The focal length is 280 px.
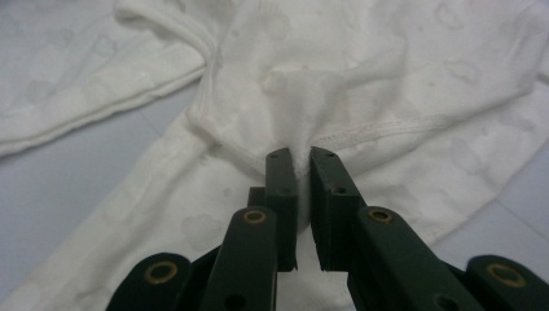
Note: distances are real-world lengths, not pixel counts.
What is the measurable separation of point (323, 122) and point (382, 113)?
0.031m

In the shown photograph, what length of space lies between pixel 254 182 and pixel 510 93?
13.5 cm

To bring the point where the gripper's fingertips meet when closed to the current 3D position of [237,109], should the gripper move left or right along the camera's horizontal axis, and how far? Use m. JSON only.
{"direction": "left", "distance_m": 0.025}

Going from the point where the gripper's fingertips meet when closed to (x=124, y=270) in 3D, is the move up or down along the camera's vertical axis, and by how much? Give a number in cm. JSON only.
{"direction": "down", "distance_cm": 3.0}

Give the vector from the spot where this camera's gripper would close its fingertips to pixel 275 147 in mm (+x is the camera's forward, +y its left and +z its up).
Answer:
(0, 8, 12)

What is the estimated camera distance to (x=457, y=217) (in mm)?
116

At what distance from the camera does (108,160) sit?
132 mm

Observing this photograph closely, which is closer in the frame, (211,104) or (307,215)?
(307,215)

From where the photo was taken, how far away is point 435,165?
0.117 meters

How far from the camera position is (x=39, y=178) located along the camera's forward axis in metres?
0.128

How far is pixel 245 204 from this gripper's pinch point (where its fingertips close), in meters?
0.023

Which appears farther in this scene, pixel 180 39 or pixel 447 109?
pixel 180 39

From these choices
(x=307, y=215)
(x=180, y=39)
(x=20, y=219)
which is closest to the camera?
(x=307, y=215)

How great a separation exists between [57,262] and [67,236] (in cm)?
1.0

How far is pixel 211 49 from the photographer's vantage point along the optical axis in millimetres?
145

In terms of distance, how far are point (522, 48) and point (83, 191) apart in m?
0.244

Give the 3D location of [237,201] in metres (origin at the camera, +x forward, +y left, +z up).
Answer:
(0.107, 0.014, -0.017)

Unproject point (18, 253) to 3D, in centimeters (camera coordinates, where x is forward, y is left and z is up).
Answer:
(11.5, 10.4, -4.0)

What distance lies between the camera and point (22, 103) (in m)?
0.140

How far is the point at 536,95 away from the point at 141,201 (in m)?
0.193

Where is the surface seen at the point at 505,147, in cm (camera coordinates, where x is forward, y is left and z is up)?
(12.1, -10.1, 0.4)

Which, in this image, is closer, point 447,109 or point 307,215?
point 307,215

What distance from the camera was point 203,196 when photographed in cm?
10.8

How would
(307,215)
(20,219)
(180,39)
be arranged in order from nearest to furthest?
(307,215), (20,219), (180,39)

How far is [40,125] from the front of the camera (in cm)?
13.4

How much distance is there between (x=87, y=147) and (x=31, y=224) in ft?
0.130

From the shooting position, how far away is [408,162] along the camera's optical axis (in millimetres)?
118
